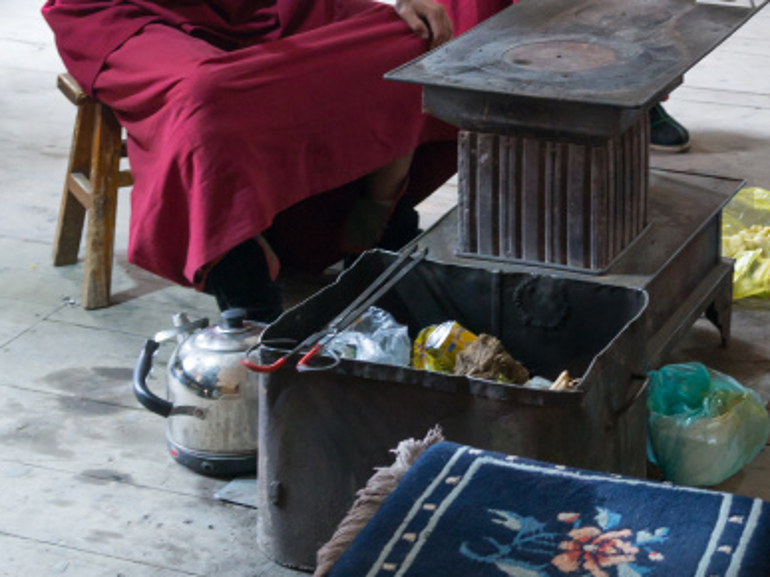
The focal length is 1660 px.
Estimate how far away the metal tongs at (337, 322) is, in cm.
235.9
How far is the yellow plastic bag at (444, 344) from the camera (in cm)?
244.7
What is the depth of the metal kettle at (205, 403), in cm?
253.7
